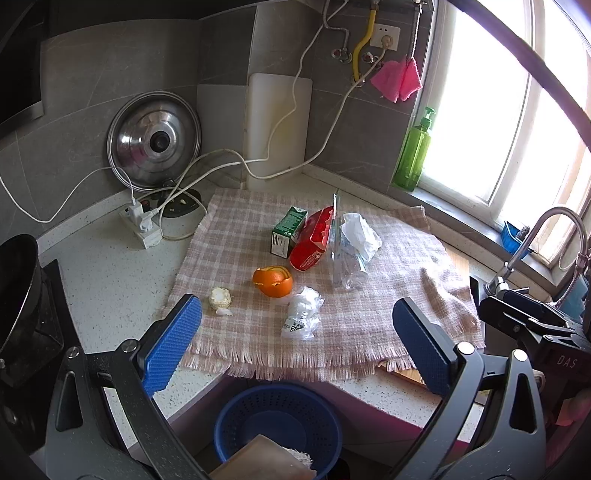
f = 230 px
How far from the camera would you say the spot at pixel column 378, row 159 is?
68.7 cm.
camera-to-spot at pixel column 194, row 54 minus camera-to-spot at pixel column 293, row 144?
-26.0 cm.
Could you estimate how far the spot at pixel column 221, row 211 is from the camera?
59.0 cm.
